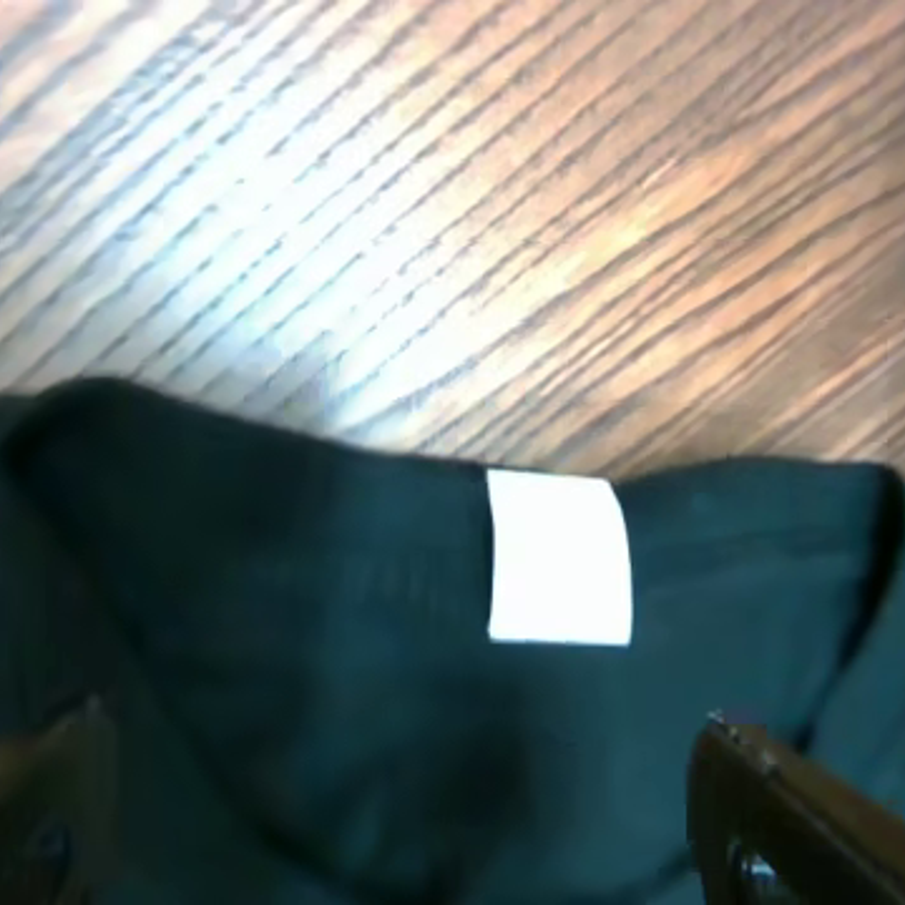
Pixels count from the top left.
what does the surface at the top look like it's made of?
It looks like wood, with visible grain lines.
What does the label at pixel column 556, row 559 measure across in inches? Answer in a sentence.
A gripper closing on the label at pixel column 556, row 559 needs an opening of about 1.2 in.
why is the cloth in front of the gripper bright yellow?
It isn't yellow, it's dark teal.
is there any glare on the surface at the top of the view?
Yes, there's a bright patch.
